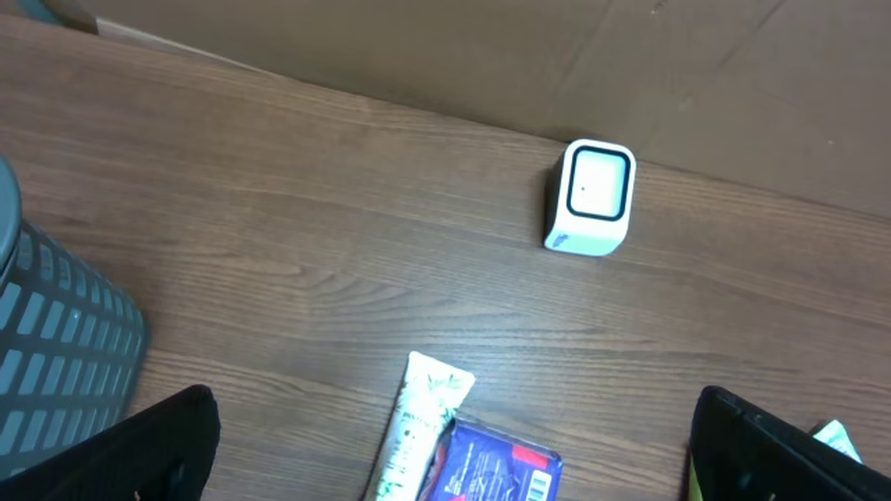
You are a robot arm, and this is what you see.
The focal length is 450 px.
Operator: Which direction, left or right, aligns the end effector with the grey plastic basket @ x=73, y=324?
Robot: left
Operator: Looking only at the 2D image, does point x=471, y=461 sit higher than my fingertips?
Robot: no
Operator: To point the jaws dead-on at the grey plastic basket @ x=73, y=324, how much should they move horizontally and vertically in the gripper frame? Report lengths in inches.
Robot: left: 10.9 inches and down: 4.8 inches
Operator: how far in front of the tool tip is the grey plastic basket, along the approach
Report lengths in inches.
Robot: approximately 7.9 inches
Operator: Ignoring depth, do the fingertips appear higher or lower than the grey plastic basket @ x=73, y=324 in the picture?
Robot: lower
